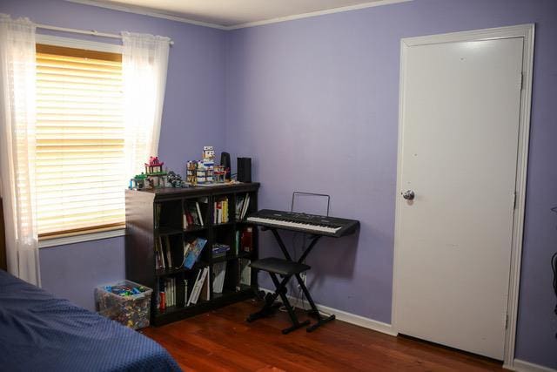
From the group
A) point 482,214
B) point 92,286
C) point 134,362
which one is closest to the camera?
point 134,362

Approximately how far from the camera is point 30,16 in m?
3.38

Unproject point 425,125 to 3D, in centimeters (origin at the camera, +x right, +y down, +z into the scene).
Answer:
(102, -42, 345)

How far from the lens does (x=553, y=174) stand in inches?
117

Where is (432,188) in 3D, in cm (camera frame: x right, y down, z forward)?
(107, 2, 345)

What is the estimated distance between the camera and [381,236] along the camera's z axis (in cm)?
375

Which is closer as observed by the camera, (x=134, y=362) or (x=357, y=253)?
(x=134, y=362)

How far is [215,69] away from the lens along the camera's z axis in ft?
15.0

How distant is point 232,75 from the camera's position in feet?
15.2

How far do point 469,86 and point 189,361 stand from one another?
8.43 feet

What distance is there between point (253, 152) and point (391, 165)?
139 centimetres

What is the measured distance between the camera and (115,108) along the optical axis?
388cm

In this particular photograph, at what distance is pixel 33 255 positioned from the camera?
134 inches

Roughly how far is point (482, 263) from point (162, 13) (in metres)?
3.11

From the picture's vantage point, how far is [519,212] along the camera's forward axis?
10.2 feet

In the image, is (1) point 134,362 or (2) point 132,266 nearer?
(1) point 134,362

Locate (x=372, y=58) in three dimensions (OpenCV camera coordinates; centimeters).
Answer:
(70, -95, 370)

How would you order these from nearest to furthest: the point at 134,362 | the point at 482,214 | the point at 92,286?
the point at 134,362, the point at 482,214, the point at 92,286

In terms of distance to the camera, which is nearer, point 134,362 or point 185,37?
point 134,362

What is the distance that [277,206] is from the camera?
443 centimetres

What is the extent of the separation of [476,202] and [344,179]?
1.05 meters

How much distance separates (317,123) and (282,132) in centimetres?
38

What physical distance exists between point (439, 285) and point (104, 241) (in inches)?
100
